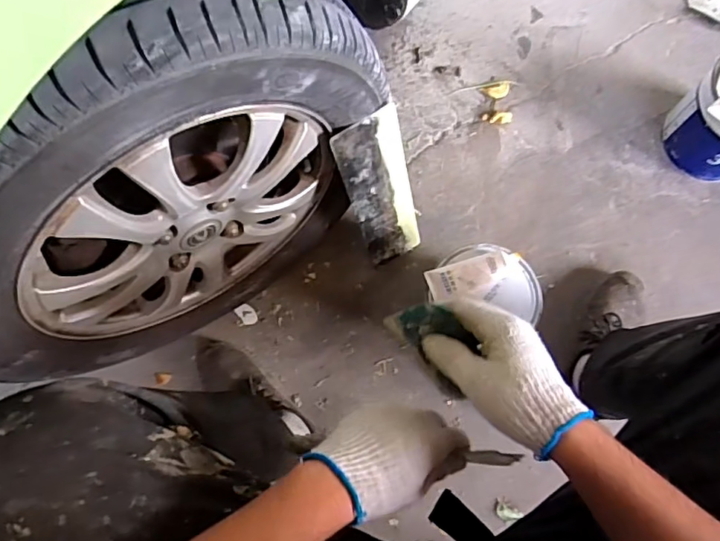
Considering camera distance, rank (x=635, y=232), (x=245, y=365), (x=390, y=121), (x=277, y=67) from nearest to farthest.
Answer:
1. (x=277, y=67)
2. (x=390, y=121)
3. (x=245, y=365)
4. (x=635, y=232)

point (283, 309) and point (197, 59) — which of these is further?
point (283, 309)

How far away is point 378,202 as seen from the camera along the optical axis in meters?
0.755

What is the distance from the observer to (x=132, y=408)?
0.449 metres

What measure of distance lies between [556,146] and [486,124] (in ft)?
0.416

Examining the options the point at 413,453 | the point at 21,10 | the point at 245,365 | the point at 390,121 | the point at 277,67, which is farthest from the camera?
the point at 245,365

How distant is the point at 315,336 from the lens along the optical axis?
34.20 inches

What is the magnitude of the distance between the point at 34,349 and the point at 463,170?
0.667 metres

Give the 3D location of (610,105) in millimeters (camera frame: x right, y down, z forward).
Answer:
(442, -288, 959)

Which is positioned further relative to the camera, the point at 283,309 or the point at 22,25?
the point at 283,309

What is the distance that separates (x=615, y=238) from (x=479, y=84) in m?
0.355

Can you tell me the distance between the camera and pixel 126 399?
45.0 centimetres

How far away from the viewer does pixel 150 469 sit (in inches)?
15.42

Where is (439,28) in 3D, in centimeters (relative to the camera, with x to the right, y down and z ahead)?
(14.6, -43.4, 101.2)

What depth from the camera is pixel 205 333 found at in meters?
0.866

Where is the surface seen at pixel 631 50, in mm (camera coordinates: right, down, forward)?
(494, -396, 991)

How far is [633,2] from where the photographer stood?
1.042 m

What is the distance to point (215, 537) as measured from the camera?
1.166 ft

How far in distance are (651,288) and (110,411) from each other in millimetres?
791

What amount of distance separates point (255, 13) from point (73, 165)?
0.178m

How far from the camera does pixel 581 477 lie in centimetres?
36.2

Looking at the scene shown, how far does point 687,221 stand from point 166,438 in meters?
0.895

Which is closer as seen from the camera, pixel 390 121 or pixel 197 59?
pixel 197 59
